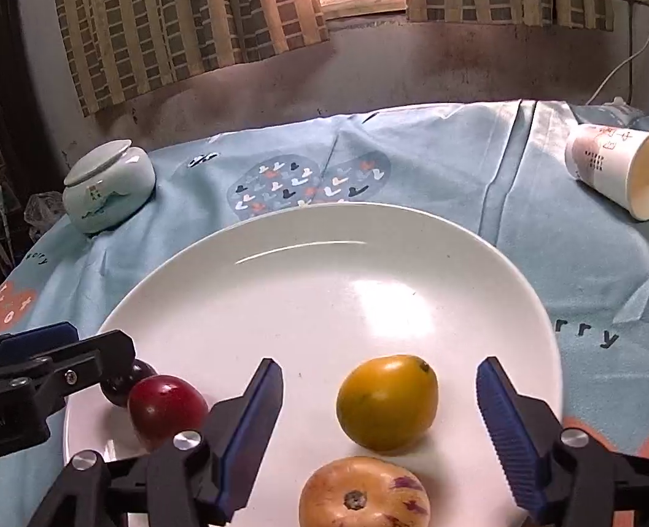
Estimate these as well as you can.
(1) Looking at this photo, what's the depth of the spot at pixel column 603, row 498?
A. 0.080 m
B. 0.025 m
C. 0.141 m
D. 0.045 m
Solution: D
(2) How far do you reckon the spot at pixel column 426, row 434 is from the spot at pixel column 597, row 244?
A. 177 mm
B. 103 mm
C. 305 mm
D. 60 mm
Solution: A
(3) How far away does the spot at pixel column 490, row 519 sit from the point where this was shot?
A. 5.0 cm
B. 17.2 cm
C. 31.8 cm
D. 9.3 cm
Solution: D
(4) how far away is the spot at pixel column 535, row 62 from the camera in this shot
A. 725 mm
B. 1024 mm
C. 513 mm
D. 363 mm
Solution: A
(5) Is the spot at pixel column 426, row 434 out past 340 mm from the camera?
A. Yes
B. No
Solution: B
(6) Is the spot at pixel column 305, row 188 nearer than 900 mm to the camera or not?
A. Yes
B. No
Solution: A
